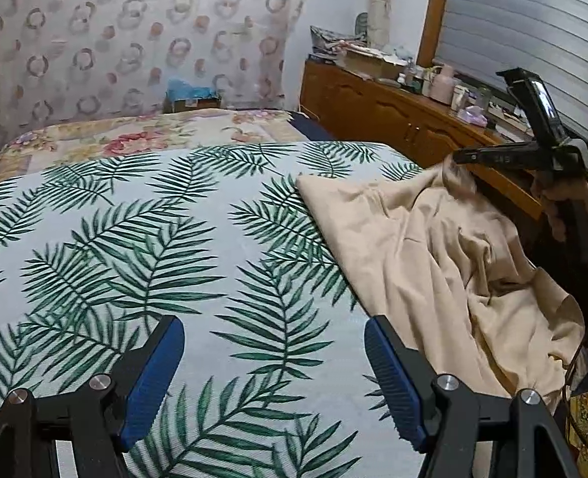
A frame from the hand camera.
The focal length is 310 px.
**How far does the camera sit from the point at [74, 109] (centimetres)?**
149.3 centimetres from the camera.

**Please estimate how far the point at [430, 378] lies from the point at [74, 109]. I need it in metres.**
Around 2.196 metres, point to point.

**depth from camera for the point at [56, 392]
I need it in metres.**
I'd say 0.130 metres.

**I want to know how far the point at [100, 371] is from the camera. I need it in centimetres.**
The camera is 15.2 centimetres from the point at [100, 371].

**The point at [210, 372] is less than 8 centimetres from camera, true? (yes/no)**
No

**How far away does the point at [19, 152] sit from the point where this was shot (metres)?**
It's 0.818 metres away.

